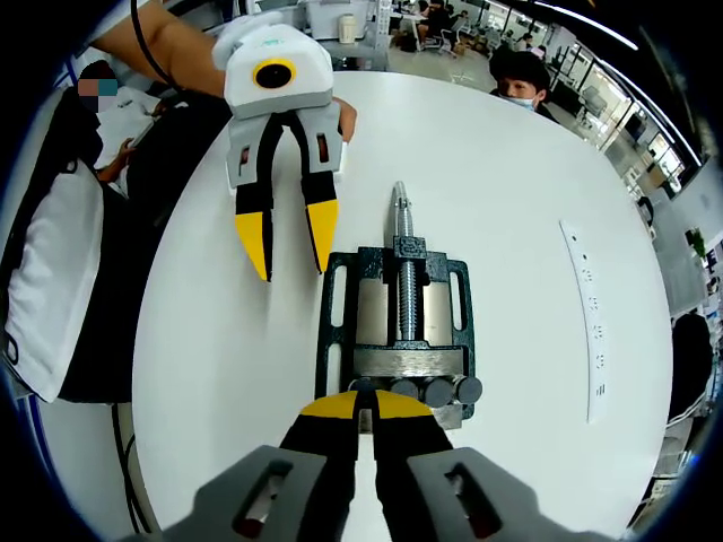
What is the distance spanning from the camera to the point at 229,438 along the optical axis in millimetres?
158

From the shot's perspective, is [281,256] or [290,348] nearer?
[290,348]

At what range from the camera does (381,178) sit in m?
0.27

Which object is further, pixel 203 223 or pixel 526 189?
pixel 526 189

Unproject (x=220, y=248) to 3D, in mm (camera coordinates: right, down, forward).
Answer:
(-159, -33, 227)

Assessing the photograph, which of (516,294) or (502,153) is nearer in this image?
(516,294)

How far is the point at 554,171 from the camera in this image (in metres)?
0.32

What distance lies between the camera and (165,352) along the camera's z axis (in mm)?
181

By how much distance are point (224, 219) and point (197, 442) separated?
0.25m

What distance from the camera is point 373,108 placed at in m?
0.34

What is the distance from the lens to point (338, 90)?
1.196 feet

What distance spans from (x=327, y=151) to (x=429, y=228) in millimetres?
139

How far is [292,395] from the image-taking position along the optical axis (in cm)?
18.0

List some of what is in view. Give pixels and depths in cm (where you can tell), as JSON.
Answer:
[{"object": "clear ruler", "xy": [589, 317]}, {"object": "vise", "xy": [338, 304], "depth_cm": 21.1}]

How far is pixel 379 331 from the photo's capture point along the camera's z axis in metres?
0.18

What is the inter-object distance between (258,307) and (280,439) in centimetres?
12.4

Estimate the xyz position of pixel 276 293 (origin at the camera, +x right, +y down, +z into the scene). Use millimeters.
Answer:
(-83, 13, 213)

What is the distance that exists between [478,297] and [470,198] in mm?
130
